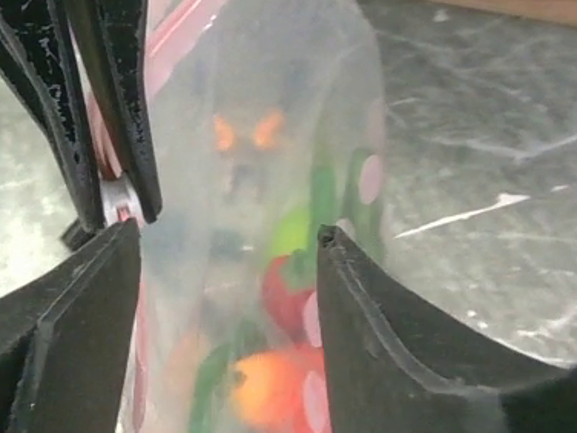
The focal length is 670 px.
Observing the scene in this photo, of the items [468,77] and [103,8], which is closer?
[103,8]

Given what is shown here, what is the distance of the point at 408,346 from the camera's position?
8.3cm

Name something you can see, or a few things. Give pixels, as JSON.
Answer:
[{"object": "bag", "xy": [278, 145]}]

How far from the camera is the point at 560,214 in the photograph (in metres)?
0.492

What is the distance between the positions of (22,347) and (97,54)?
0.276ft

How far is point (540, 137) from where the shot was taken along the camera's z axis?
1.700 feet

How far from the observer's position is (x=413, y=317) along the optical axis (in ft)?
0.309

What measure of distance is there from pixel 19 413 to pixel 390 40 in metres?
0.539

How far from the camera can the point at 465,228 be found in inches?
19.61

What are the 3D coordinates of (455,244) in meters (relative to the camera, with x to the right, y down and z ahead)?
(0.120, 0.019, 0.494)

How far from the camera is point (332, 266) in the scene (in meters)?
0.121

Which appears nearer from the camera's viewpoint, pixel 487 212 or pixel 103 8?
pixel 103 8

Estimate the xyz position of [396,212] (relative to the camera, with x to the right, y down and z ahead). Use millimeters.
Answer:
(80, -4, 509)

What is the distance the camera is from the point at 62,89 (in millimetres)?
145

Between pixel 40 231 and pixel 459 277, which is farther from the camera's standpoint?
pixel 40 231

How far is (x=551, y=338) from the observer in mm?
461

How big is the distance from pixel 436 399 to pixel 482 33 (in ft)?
1.816

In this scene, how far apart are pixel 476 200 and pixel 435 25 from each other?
0.167 metres
